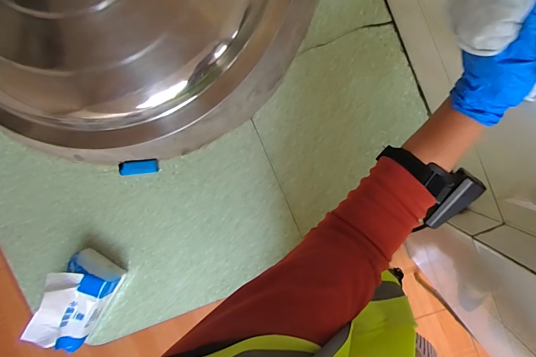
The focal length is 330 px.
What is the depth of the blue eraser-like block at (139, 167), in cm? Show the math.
Edges: (118, 169), (159, 165)
Actual size ≈ 7.9 cm
Apparent size = √((159 − 118)² + (169 − 165)²) = 41 px
Depth = focal length × actual size / apparent size = 330 × 7.9 / 41 = 63.6 cm
